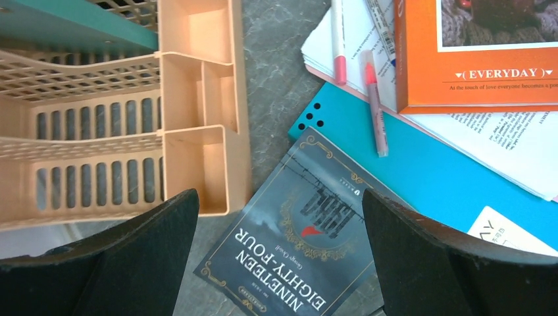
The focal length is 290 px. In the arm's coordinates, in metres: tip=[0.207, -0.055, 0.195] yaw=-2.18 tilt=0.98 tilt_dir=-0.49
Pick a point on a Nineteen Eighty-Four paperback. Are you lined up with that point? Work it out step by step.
Nineteen Eighty-Four paperback: at (289, 263)
Where the gripper would land, going straight down: (307, 188)
Offset right in the picture: about -0.022 m
Offset up in the picture: about -0.080 m
Picture right, in the arm's axes = (cos(yaw), sin(yaw)) = (cos(-2.18), sin(-2.18)) = (-0.572, -0.820)
Picture up, in the arm's axes = (-sin(yaw), cos(yaw)) = (0.820, -0.572)
Move = offset right * picture right + offset up * picture up = -0.022 * (-0.572, -0.820) + (-0.080) * (0.820, -0.572) = (-0.053, 0.064) m
New position = tip + move = (0.207, -0.055) + (-0.053, 0.064) = (0.154, 0.009) m
Length of the move = sqrt((-0.053)^2 + 0.064^2) = 0.083 m
Lined up (within 0.02 m)? 0.083 >= 0.02, so no
